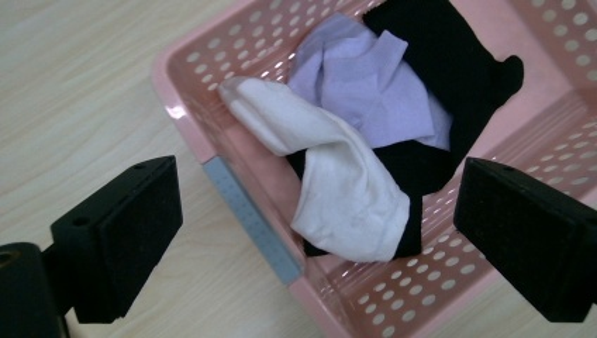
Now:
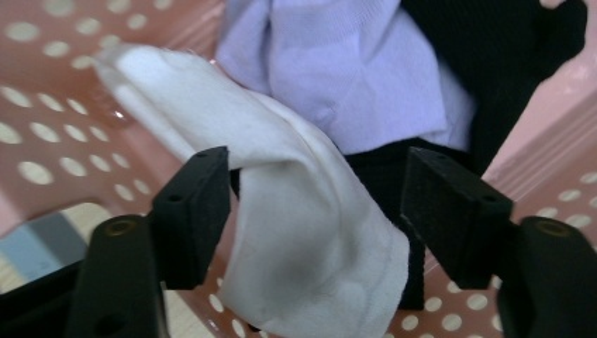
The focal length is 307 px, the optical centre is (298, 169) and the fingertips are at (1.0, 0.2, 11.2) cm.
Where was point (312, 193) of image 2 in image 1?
[351, 162]
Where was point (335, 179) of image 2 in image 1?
[365, 154]
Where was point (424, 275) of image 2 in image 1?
[421, 227]
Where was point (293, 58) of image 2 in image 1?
[337, 88]
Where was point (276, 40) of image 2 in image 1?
[326, 77]
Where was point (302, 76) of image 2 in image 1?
[342, 98]
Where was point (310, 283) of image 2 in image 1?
[350, 214]
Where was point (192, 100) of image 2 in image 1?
[280, 109]
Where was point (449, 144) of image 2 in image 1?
[437, 145]
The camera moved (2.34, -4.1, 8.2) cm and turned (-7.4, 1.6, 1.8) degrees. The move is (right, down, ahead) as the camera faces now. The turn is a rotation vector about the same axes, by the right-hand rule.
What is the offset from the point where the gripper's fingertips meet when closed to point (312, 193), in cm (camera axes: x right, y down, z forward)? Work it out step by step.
In image 1: (351, 162)
Lens distortion: small
Corrected for the turn = (351, 162) rotated by (7.4, -1.6, -1.8) degrees = (342, 121)
Parallax in y = 121 - 193 = -72 px
Pixels from centre = 121 - 169 = -48 px
Depth = (focal length × move down - pixels from centre × move ahead) / parallax = (307 × (-4.1) - (-48) × 8.2) / (-72) = (-1258.7 - (-393.6)) / (-72) = -865.1 / (-72) = 12.0 cm
Right of the camera = (x - centre x) × depth / focal length = (312 - 298) × 12.0 / 307 = 0.5 cm
Down from the camera = (y - centre y) × depth / focal length = (193 - 169) × 12.0 / 307 = 0.9 cm
Offset = (right, down, depth) - fingertips = (0.5, 0.9, 12.0) - (1.0, 0.2, 11.2) = (-0.5, 0.7, 0.8) cm
Is that point where the fingertips would close? maybe
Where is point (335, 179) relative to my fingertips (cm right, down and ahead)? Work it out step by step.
In image 1: (365, 154)
Lens distortion: small
Corrected for the turn = (365, 154) rotated by (7.4, -1.6, -1.8) degrees = (356, 112)
Parallax in y = 112 - 179 = -67 px
Pixels from centre = 112 - 169 = -57 px
Depth = (focal length × move down - pixels from centre × move ahead) / parallax = (307 × (-4.1) - (-57) × 8.2) / (-67) = (-1258.7 - (-467.4)) / (-67) = -791.3 / (-67) = 11.8 cm
Right of the camera = (x - centre x) × depth / focal length = (335 - 298) × 11.8 / 307 = 1.4 cm
Down from the camera = (y - centre y) × depth / focal length = (179 - 169) × 11.8 / 307 = 0.4 cm
Offset = (right, down, depth) - fingertips = (1.4, 0.4, 11.8) - (1.0, 0.2, 11.2) = (0.4, 0.2, 0.6) cm
Is that point where the fingertips would close? maybe
